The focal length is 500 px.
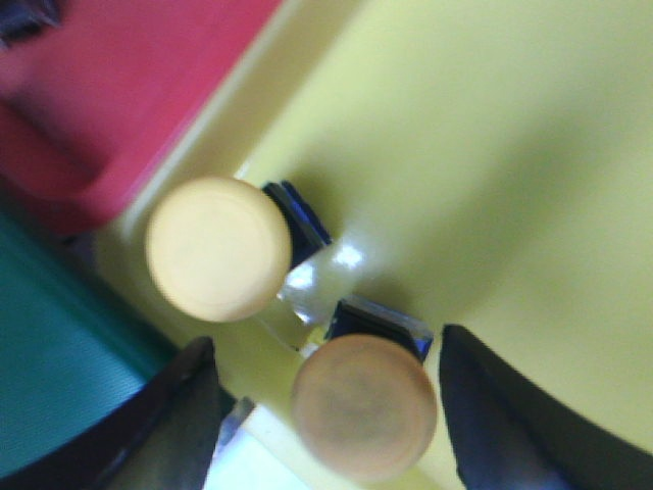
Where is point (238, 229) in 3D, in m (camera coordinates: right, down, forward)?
(-0.022, -0.001, 0.132)

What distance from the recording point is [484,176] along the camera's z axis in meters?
0.195

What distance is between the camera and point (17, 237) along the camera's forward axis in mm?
152

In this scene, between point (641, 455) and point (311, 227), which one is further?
point (311, 227)

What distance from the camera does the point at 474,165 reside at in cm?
19.5

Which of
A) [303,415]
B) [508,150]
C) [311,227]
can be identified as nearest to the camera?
[303,415]

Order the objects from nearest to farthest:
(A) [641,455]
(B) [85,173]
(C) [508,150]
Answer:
(A) [641,455]
(C) [508,150]
(B) [85,173]

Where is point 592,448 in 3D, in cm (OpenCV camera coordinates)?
(3.6, 2.9, 6.7)

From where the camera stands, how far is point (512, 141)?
193 millimetres

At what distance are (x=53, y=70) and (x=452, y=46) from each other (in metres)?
0.167

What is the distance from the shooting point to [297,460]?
18.1 cm

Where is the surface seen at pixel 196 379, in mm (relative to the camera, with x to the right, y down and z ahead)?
(-24, 27, 94)

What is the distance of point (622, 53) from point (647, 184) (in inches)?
1.93

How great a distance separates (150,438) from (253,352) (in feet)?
0.402

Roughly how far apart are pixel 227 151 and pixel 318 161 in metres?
0.037

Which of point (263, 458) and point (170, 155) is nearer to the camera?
point (170, 155)

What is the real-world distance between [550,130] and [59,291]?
0.178 m

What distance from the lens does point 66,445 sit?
7.3cm

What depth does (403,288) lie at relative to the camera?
199 mm

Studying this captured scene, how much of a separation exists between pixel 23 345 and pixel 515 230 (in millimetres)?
171

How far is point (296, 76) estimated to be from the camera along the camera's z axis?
0.646 ft

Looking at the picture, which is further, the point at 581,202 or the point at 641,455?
the point at 581,202

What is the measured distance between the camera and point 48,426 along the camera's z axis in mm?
149
